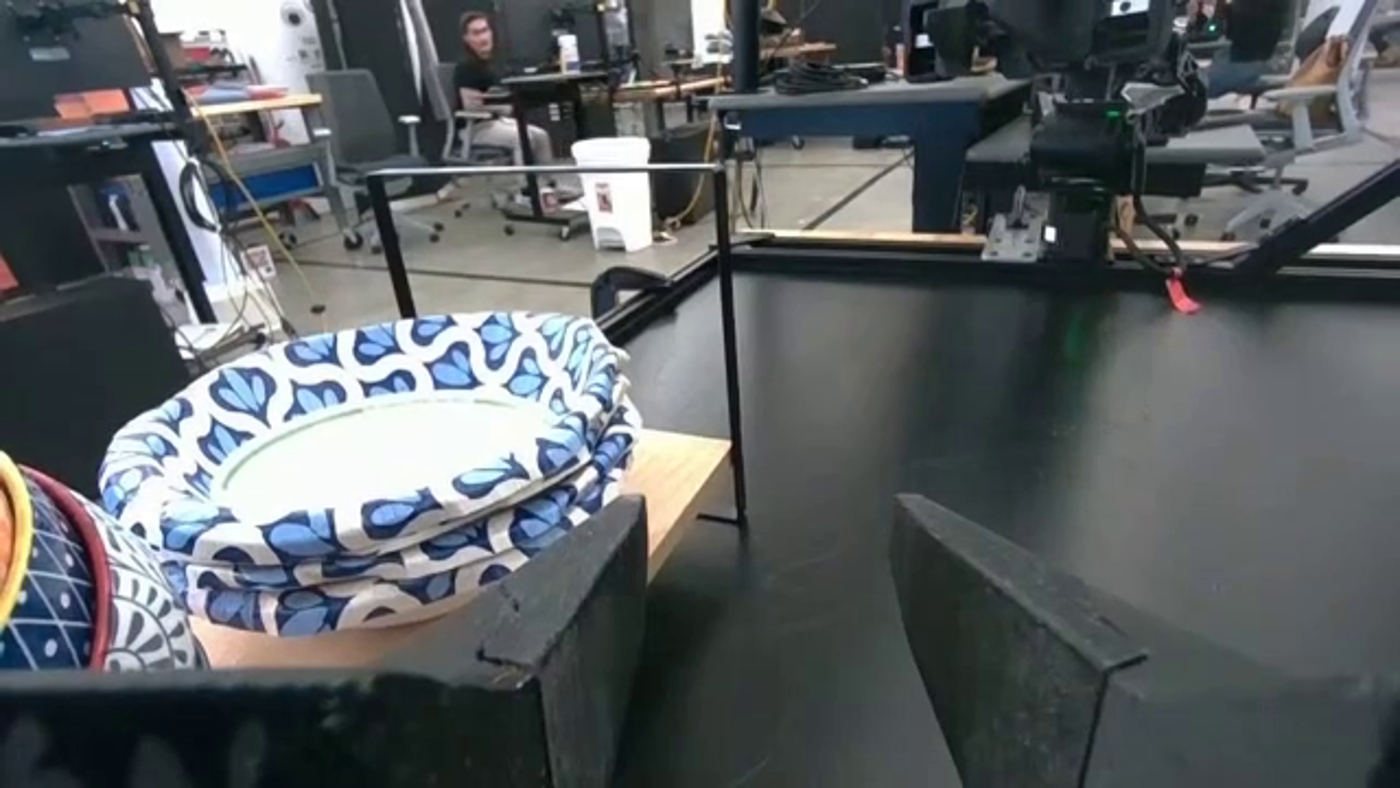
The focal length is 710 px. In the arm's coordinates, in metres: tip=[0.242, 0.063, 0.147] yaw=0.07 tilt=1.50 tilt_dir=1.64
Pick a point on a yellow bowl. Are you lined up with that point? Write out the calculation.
Yellow bowl: pixel (16, 559)
Where the gripper would land if lowered vertically: below the image
Offset right in the image ≈ -0.141 m
Offset up in the image ≈ 0.016 m
Image right, in the arm's axes = (cos(yaw), sin(yaw)) = (cos(0.07), sin(0.07)) = (0.998, 0.070)
Image up, in the arm's axes = (-sin(yaw), cos(yaw)) = (-0.070, 0.998)
Move = offset right × image right + offset up × image up = -0.141 × (0.998, 0.070) + 0.016 × (-0.070, 0.998) = (-0.142, 0.006) m
New position = tip + move = (0.242, 0.063) + (-0.142, 0.006) = (0.100, 0.069) m
Distance to move = √((-0.142)² + 0.006²) = 0.142 m
Lined up (within 0.02 m)? 0.142 ≥ 0.02, so no
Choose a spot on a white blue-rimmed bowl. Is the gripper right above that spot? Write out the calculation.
White blue-rimmed bowl: pixel (346, 537)
Where the gripper would land if lowered vertically: below the image
Offset right in the image ≈ -0.118 m
Offset up in the image ≈ 0.077 m
Image right, in the arm's axes = (cos(yaw), sin(yaw)) = (cos(0.07), sin(0.07)) = (0.998, 0.070)
Image up, in the arm's axes = (-sin(yaw), cos(yaw)) = (-0.070, 0.998)
Move = offset right × image right + offset up × image up = -0.118 × (0.998, 0.070) + 0.077 × (-0.070, 0.998) = (-0.123, 0.069) m
New position = tip + move = (0.242, 0.063) + (-0.123, 0.069) = (0.119, 0.132) m
Distance to move = √((-0.123)² + 0.069²) = 0.141 m
Lined up (within 0.02 m)? 0.141 ≥ 0.02, so no
